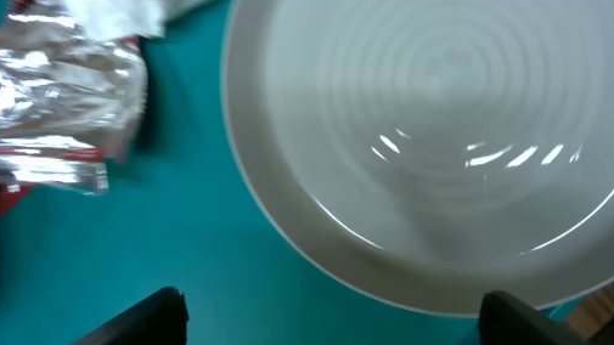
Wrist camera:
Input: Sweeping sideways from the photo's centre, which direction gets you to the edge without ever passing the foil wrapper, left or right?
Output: Right
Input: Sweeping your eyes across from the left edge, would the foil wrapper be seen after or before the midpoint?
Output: Before
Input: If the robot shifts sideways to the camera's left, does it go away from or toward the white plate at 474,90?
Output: Away from
